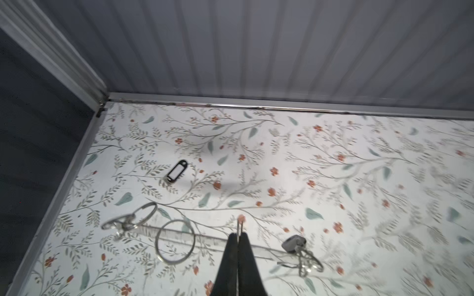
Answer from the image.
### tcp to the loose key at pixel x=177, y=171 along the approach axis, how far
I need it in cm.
Around 22.1 cm to go.

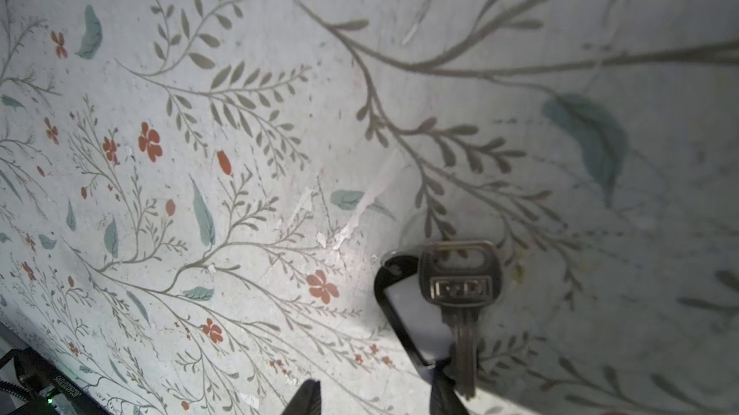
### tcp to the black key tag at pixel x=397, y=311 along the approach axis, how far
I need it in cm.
Around 1.7 cm to go.

